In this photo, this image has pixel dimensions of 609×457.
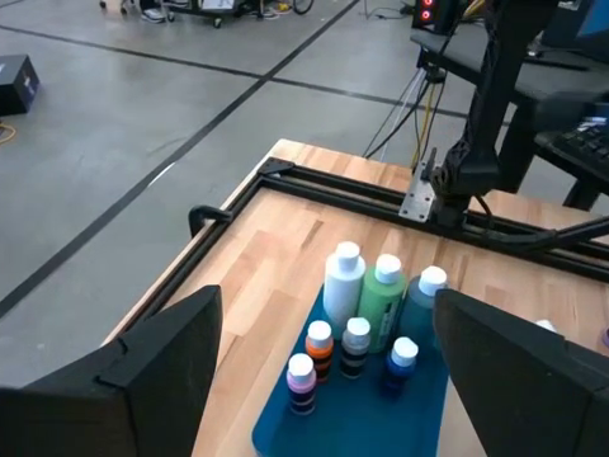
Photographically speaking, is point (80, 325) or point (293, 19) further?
point (293, 19)

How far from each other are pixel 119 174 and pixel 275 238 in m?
1.95

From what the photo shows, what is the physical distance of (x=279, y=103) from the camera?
3.18m

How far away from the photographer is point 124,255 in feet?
6.29

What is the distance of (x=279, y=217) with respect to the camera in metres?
0.83

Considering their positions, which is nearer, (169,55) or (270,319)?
(270,319)

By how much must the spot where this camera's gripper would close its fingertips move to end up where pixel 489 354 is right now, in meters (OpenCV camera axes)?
(0.030, 0.005, -0.027)

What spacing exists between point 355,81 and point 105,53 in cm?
232.2

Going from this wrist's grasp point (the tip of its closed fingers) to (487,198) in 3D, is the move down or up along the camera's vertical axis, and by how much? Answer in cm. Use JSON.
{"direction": "up", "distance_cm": 8.4}

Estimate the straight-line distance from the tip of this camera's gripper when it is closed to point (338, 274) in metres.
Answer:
0.42

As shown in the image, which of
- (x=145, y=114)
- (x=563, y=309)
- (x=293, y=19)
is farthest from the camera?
(x=293, y=19)

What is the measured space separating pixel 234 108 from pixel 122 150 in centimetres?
90.3

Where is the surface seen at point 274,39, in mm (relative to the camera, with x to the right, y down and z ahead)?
(-311, -1944, 4238)

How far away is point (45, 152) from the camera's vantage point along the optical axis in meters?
2.53

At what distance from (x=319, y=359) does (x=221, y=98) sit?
9.805 ft

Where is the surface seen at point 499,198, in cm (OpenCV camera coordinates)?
(41.9, -6.4, 89.5)

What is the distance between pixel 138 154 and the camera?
2574mm

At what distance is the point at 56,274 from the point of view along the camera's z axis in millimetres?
1806

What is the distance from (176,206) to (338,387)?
183.2 centimetres

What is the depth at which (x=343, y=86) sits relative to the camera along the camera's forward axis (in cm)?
344.4

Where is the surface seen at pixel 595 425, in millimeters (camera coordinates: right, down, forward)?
(41, 28, 58)

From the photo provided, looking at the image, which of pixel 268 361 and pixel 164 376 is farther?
pixel 268 361

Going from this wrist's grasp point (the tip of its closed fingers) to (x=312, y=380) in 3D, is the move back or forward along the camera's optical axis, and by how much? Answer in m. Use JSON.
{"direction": "forward", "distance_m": 0.377}

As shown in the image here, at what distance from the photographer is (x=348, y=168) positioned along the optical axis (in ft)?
3.22

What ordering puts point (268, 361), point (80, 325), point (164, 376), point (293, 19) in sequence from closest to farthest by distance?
1. point (164, 376)
2. point (268, 361)
3. point (80, 325)
4. point (293, 19)

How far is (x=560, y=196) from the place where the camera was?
2160 mm

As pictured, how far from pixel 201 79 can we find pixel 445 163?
124.51 inches
